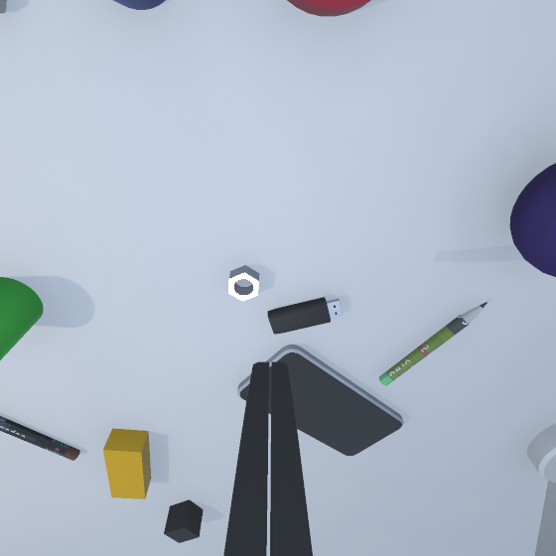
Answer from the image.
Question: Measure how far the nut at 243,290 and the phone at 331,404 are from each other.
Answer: About 134 millimeters

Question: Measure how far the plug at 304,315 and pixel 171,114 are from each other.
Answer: About 144 millimeters

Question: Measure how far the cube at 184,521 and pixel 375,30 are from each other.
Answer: About 450 millimeters

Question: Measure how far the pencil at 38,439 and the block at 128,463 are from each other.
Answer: About 83 millimeters

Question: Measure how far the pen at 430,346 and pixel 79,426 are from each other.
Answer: About 309 millimeters

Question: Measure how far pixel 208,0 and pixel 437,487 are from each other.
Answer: About 477 millimeters

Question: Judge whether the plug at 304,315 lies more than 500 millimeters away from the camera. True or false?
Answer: False

